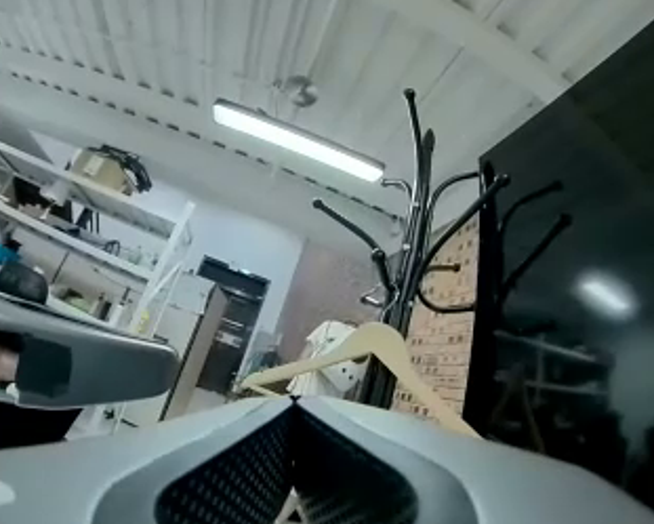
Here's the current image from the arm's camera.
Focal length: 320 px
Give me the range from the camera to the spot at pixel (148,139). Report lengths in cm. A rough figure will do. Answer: 256cm or so.
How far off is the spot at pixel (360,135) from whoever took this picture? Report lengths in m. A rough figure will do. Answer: 2.19m or so.
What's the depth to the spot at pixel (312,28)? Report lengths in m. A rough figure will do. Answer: Looks like 1.49m.
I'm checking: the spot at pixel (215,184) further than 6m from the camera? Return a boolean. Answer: False
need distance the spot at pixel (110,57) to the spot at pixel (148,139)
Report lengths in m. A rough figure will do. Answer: Roughly 0.82m.
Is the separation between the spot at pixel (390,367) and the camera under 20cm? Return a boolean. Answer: False
